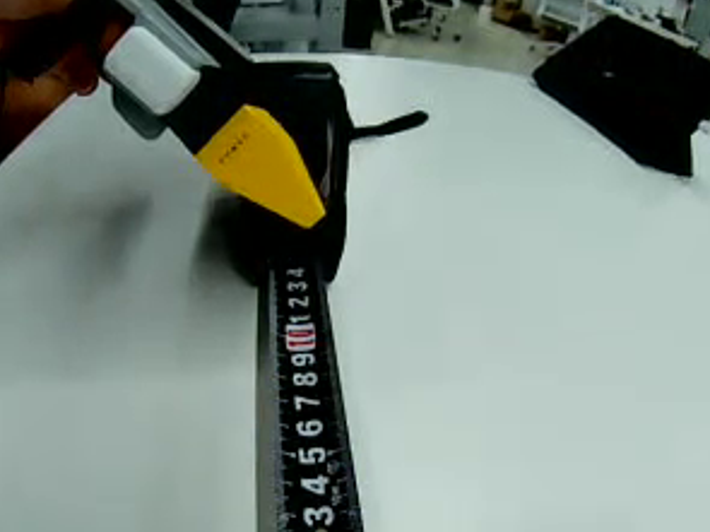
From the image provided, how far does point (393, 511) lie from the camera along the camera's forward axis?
0.146 meters

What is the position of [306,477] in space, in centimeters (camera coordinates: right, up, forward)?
(-1.3, -5.6, 12.7)

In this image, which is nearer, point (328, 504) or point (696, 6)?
point (328, 504)

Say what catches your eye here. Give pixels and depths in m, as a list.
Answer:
- numbered blade [306, 429]: 0.141 m

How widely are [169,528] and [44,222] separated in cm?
20.7

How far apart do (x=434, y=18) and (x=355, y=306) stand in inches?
183.55

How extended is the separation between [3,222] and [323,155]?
0.208m

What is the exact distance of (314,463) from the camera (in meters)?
0.131

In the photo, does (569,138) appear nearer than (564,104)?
Yes

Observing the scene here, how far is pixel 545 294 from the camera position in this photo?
24.3 centimetres

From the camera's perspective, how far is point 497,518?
0.480 ft

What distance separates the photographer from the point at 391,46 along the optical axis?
3544 mm

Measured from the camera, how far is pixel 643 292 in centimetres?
25.7

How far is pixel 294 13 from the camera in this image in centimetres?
105.0

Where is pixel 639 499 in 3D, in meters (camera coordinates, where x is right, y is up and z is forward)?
(0.108, -0.082, 0.154)

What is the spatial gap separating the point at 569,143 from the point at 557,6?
4893 millimetres

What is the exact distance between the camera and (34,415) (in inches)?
6.20

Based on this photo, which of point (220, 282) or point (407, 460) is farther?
point (220, 282)
